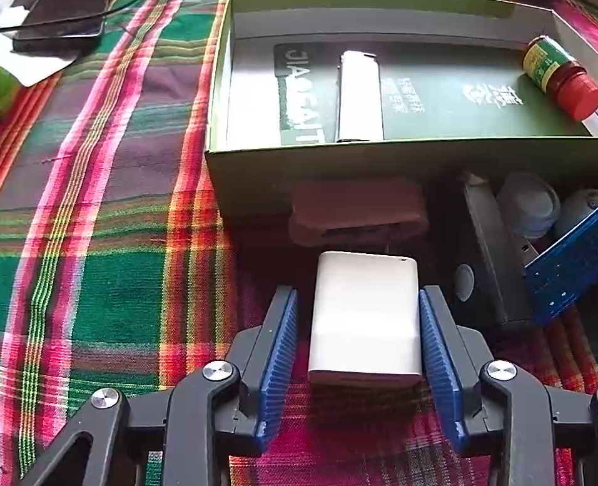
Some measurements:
### Measured from the camera, is the bottle @ (562, 77) farther than the box @ (420, 156)?
[1] Yes
[2] No
[1]

### What's the z-distance of the spot at pixel (90, 74) from the camera?
[1] 37 cm
[2] 21 cm
[2]

### Of the spot at pixel (456, 406) and the spot at pixel (73, 54), which one is farther from the camera?
[1] the spot at pixel (456, 406)
[2] the spot at pixel (73, 54)
[2]

